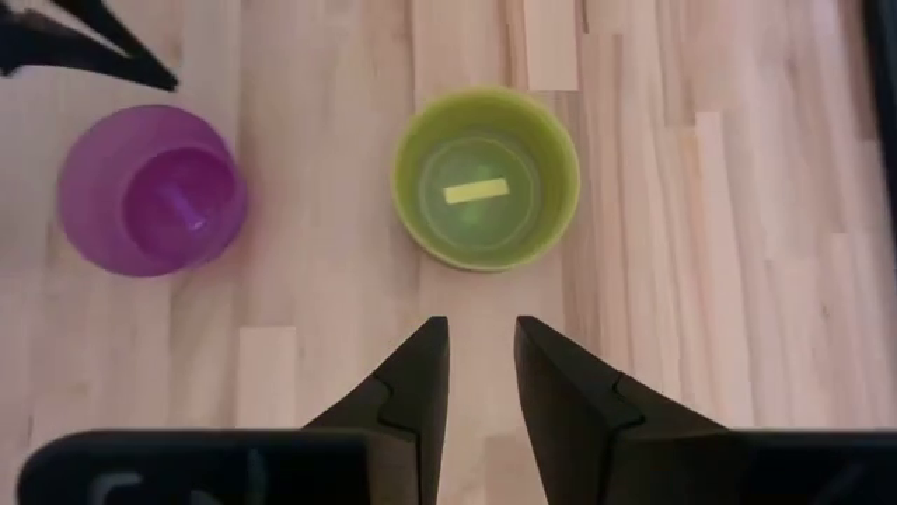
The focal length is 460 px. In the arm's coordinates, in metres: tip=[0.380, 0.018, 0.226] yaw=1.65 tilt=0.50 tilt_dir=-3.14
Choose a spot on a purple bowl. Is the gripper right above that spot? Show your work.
Purple bowl: pixel (152, 190)
Where the gripper would land: (447, 323)
Error right in the image ≈ -0.218 m
Error up in the image ≈ 0.097 m
Image right, in the arm's axes = (cos(yaw), sin(yaw)) = (cos(1.65), sin(1.65)) = (-0.079, 0.997)
Image up, in the arm's axes = (-sin(yaw), cos(yaw)) = (-0.997, -0.079)
Move = error right × image right + error up × image up = -0.218 × (-0.079, 0.997) + 0.097 × (-0.997, -0.079) = (-0.079, -0.225) m
New position = tip + move = (0.380, 0.018) + (-0.079, -0.225) = (0.301, -0.207) m
Length of the move = √((-0.079)² + (-0.225)²) = 0.238 m
Lined up (within 0.02 m)? 0.238 ≥ 0.02, so no
